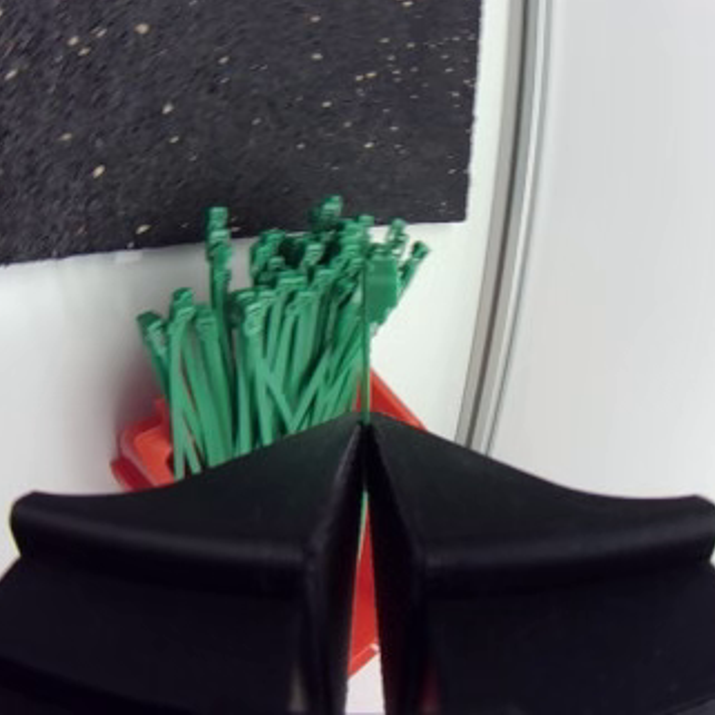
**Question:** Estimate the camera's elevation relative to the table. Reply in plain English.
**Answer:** The camera is at 24.5 centimetres.

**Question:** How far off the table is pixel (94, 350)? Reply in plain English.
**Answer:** Its height is 0.0 centimetres.

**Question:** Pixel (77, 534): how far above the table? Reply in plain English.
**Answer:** It's 20.8 centimetres up.

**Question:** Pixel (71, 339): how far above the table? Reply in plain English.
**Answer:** It's 0.0 centimetres up.

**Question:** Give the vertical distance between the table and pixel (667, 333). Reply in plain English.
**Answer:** It's 20.6 centimetres up.

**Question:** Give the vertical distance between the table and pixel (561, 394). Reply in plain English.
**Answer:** Its height is 10.4 centimetres.

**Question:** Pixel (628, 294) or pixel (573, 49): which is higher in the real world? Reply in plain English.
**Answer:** Pixel (628, 294) is higher.

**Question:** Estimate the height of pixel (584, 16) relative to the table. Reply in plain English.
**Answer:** It's 6.7 centimetres up.

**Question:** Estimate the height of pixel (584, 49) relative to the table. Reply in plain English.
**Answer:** Its height is 6.9 centimetres.

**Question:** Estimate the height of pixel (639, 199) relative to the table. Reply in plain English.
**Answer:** Its height is 14.8 centimetres.

